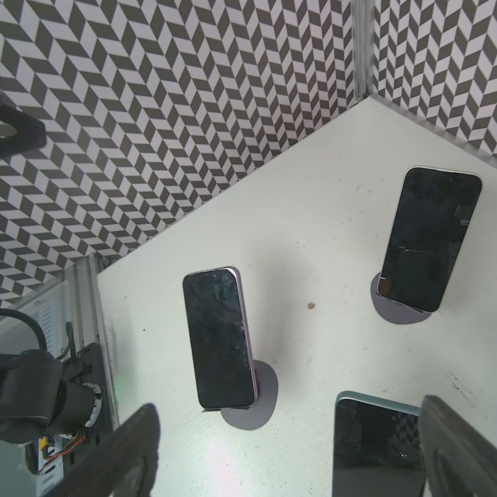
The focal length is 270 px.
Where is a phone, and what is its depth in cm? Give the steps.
Pixel: (440, 194)
Edges: (400, 302), (447, 171)
Size in the image = √((447 - 400)² + (302 - 171)²) = 139 px
Real size ≈ 14.4 cm
Depth = focal length · real size / size in the image = 270 · 14.4 / 139 = 28.0 cm
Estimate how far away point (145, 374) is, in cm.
43.8
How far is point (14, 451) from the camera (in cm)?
42.6
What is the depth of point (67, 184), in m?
0.513
